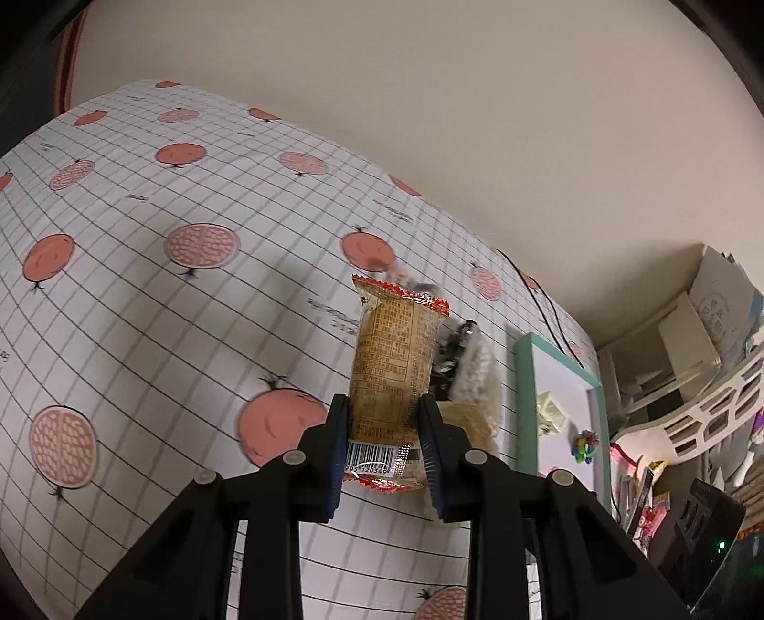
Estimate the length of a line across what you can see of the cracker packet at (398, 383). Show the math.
Real size ≈ 3.3 cm
Endpoints: (350, 382), (428, 385)
Apparent size = sqrt((428 - 350)^2 + (385 - 382)^2) = 78 px
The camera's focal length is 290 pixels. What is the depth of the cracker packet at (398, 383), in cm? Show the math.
Depth = focal length * real size / apparent size = 290 * 3.3 / 78 = 12.3 cm
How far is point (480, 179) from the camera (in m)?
0.44
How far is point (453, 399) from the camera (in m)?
0.22
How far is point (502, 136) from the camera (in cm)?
37.7
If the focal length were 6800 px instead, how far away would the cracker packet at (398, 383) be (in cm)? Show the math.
Depth = focal length * real size / apparent size = 6800 * 3.3 / 78 = 287.7 cm
